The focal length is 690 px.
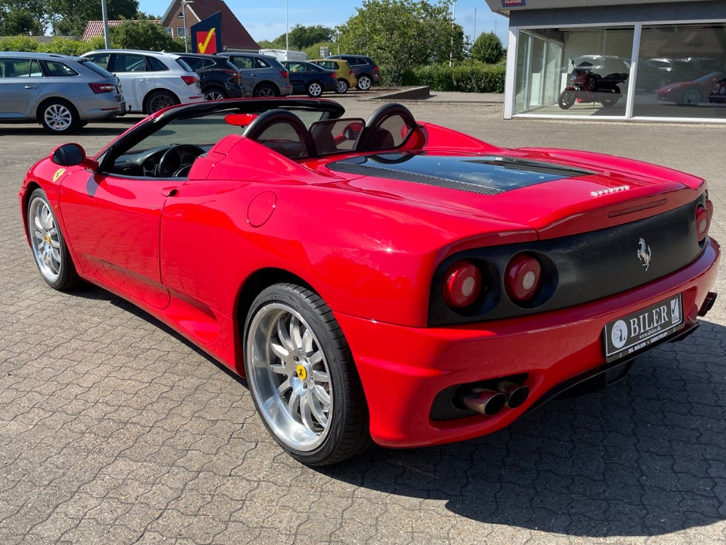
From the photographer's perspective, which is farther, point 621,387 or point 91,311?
point 91,311

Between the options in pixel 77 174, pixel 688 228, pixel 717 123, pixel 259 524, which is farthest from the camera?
pixel 717 123

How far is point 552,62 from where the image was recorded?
18898 mm

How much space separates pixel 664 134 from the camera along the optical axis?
15208 mm

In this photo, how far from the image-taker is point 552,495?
2511mm

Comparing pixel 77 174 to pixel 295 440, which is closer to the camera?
pixel 295 440

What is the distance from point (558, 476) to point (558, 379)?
49 cm

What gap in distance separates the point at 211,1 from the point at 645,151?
232ft

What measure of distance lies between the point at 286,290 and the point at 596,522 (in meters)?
1.34

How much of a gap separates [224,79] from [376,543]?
60.6 feet

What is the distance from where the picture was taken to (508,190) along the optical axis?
268 centimetres

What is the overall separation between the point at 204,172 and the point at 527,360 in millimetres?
1705

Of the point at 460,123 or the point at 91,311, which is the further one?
the point at 460,123

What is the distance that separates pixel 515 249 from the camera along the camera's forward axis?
7.42 feet

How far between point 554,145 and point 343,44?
29.6m

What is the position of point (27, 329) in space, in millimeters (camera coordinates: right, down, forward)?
(-2008, 339, 4156)

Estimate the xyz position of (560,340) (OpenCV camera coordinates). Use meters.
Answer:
(0.65, 0.22, 2.29)

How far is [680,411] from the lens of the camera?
309 centimetres

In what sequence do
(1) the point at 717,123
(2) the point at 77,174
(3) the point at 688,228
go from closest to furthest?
1. (3) the point at 688,228
2. (2) the point at 77,174
3. (1) the point at 717,123

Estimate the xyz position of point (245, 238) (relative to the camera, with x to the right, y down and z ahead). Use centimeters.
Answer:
(-46, -13, 272)

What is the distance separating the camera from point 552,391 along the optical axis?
7.76ft

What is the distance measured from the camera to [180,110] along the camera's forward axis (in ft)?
11.8

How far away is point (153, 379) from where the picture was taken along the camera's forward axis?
349cm
